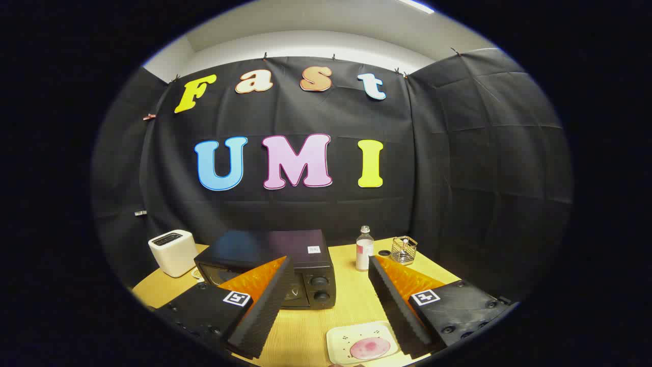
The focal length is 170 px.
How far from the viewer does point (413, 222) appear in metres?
1.101

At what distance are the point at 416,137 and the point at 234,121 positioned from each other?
4.041ft

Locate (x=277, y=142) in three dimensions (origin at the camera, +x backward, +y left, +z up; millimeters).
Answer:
(-820, 278, 286)

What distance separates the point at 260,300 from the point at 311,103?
1033mm

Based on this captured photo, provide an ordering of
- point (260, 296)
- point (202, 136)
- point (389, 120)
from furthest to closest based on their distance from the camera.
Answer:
point (389, 120), point (202, 136), point (260, 296)

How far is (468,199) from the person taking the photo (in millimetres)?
743

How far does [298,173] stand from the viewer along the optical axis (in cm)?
86.0

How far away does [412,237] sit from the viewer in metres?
1.095

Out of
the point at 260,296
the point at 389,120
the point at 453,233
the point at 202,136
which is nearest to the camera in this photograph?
the point at 260,296

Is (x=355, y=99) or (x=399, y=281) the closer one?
(x=399, y=281)

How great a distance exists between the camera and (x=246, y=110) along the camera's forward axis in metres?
0.756

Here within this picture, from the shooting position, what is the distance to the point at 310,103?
857 millimetres

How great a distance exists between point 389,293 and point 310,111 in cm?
99.5

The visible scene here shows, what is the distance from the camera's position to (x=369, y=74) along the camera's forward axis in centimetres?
97.3

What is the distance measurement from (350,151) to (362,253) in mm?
648

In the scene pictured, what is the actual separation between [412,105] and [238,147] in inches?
51.74

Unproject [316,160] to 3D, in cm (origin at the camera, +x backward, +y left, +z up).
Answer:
(-88.3, 7.8, 18.1)

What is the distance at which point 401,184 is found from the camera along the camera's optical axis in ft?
3.478

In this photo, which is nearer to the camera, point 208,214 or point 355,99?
point 208,214

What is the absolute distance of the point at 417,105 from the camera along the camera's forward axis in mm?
1031

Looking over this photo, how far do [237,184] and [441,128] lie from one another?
1.326 metres

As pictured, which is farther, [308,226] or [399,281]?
[308,226]

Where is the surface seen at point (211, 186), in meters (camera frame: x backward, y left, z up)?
(-0.723, 0.633, 0.021)
